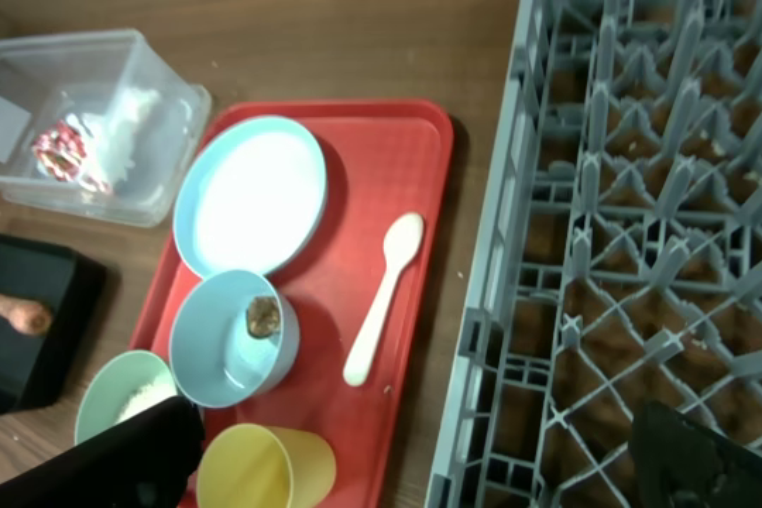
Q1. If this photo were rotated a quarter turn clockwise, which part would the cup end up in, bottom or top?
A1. top

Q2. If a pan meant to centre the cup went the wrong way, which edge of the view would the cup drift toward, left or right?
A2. left

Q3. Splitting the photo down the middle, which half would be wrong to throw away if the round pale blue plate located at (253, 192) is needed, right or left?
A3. left

